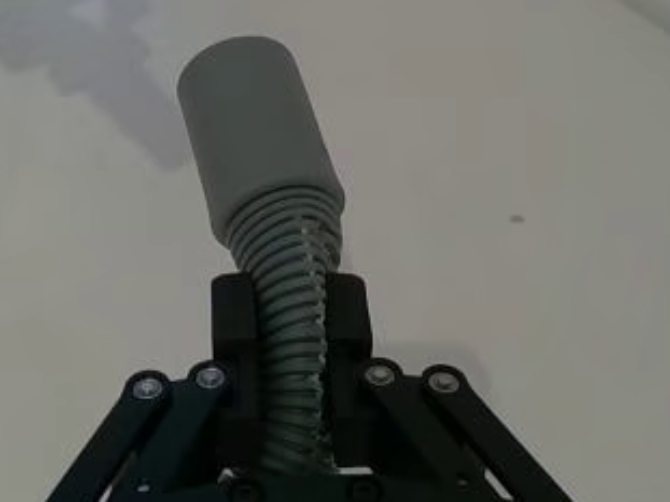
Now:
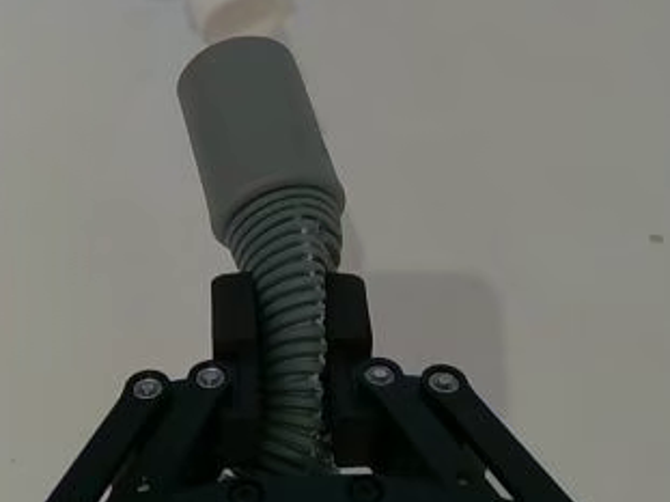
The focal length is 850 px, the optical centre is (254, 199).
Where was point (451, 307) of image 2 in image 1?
hidden
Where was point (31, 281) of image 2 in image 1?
out of view
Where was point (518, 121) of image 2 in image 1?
[377, 131]
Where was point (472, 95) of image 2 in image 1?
[332, 115]
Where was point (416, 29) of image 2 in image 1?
hidden
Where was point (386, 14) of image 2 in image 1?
hidden
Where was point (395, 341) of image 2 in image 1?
hidden
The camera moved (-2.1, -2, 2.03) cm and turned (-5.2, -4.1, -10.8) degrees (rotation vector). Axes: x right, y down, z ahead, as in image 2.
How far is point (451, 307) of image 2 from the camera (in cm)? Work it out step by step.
Match in image 1: hidden, so can't triangulate
Depth ≈ 31.8 cm
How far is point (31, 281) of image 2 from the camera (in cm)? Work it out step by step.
Match in image 1: out of view, so can't triangulate
Depth ≈ 29.5 cm
